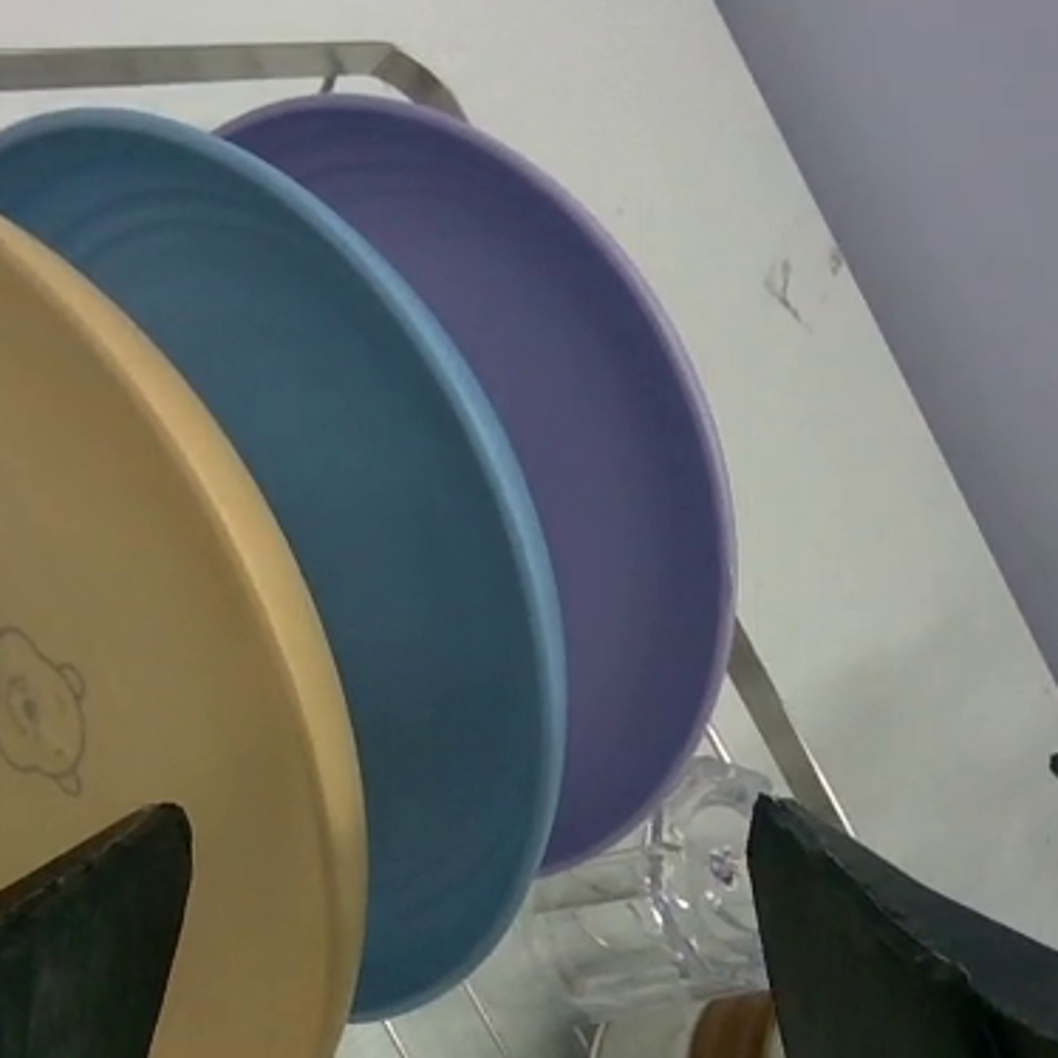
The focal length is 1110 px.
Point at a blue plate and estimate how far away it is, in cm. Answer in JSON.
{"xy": [346, 403], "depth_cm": 20.3}
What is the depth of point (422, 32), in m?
0.527
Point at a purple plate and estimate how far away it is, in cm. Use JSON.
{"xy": [567, 340], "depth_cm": 23.5}
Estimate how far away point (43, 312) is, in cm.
15.2
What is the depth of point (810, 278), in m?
0.695
